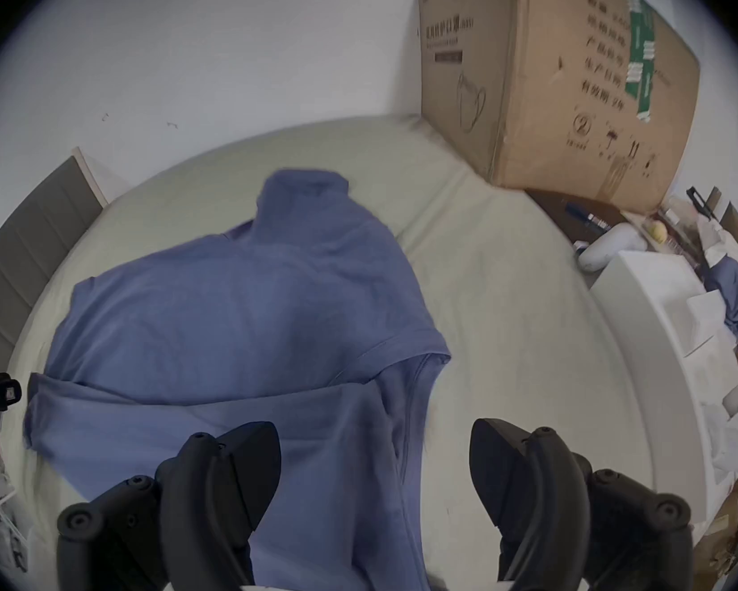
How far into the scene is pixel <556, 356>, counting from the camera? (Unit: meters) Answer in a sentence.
Pixel <556, 356> lies at roughly 0.176 m from the camera.
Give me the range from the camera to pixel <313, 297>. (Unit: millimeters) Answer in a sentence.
Pixel <313, 297> lies at roughly 221 mm from the camera.
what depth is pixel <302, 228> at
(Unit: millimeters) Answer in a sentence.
Measured from the camera, pixel <302, 228> is 281 mm away.
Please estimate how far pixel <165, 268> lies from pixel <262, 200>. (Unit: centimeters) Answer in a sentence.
The real-world distance between pixel <165, 268> and pixel <262, 200> is approximately 17.0 cm.
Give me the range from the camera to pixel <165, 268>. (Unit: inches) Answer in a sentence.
The camera sees pixel <165, 268> at a depth of 11.2 in.
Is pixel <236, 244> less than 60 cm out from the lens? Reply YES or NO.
YES
